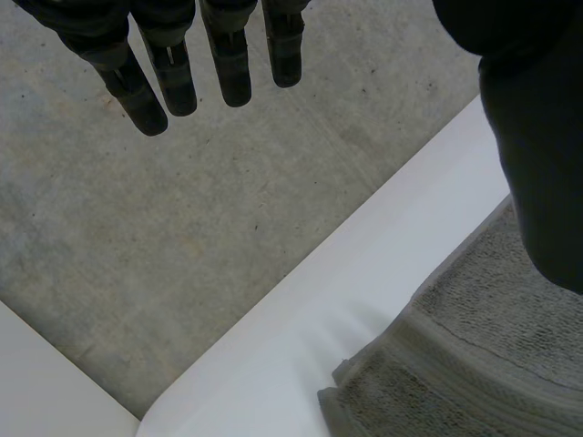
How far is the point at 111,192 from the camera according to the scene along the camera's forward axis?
1.846 ft

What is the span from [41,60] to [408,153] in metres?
0.618

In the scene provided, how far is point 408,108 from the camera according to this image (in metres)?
0.662

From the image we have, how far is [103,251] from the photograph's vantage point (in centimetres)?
56.5

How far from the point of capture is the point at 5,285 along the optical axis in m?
0.539

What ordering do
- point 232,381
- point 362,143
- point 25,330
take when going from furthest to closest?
point 362,143
point 25,330
point 232,381

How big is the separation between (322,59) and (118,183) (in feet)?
1.315

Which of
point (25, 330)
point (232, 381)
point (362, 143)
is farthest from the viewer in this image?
point (362, 143)

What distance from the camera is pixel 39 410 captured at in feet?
1.447

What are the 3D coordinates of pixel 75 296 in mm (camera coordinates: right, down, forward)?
(-343, 118, 561)

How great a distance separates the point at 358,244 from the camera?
0.520 meters

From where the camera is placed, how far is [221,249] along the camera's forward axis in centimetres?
60.4

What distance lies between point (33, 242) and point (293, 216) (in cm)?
41.1

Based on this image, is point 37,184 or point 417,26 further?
point 417,26

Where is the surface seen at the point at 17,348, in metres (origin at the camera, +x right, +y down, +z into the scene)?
(-0.377, 0.174, 0.487)

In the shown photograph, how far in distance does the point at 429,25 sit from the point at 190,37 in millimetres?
434

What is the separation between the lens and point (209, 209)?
596mm

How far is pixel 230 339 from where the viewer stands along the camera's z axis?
22.44 inches

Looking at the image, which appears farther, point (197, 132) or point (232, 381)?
point (197, 132)

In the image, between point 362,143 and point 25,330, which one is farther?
point 362,143

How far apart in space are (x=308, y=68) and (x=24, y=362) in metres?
0.615

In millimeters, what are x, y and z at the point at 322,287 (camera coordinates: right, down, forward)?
(40, 90, 488)

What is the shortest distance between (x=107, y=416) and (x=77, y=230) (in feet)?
0.931
